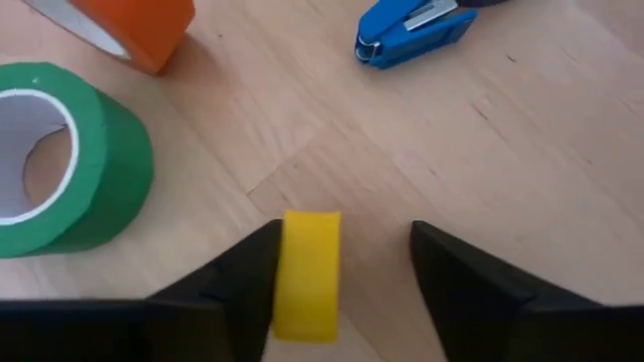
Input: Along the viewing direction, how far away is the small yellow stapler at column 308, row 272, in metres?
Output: ~0.089 m.
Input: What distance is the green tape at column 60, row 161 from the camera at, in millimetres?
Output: ~121 mm.
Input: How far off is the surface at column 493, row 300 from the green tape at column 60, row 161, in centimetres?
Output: ~14.7 cm.
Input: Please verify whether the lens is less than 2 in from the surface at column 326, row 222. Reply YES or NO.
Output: NO.
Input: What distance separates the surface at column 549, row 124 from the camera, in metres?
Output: ~0.115 m.
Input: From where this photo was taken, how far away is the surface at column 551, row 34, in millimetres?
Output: ~121 mm.
